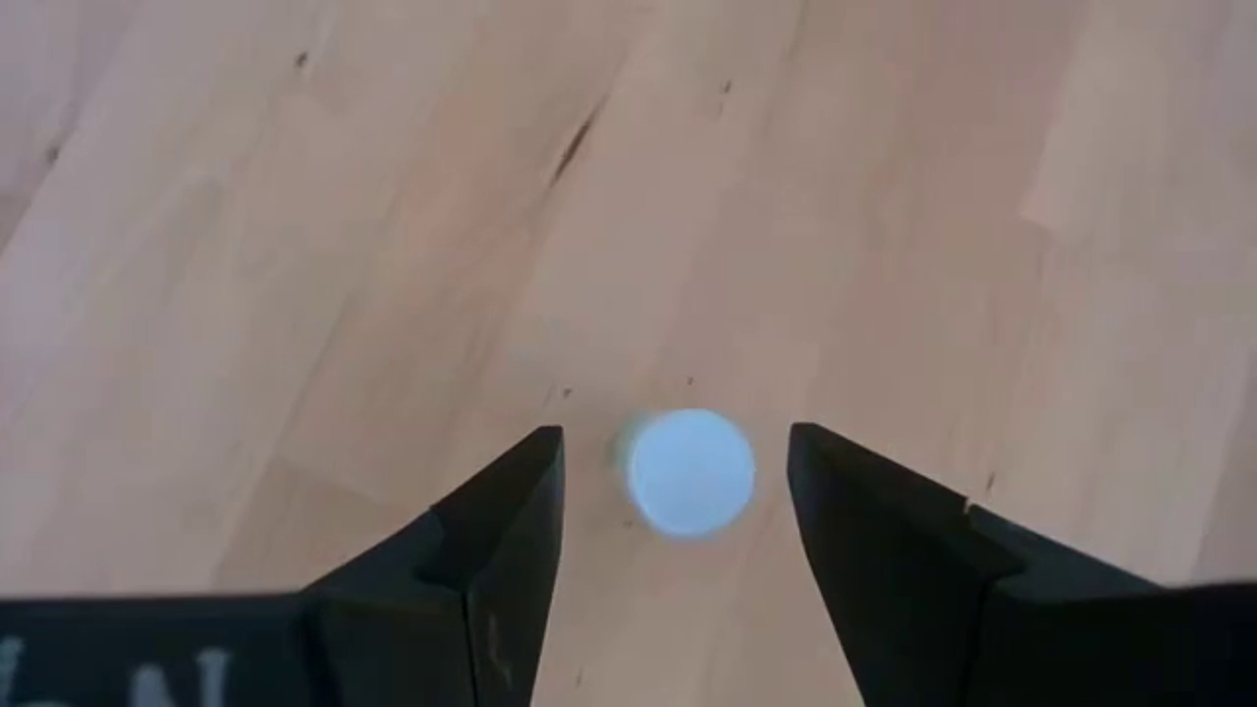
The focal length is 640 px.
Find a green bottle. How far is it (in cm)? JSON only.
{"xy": [690, 472], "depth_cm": 13.3}
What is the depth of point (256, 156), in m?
0.195
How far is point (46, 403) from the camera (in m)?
0.183
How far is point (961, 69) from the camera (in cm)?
21.7
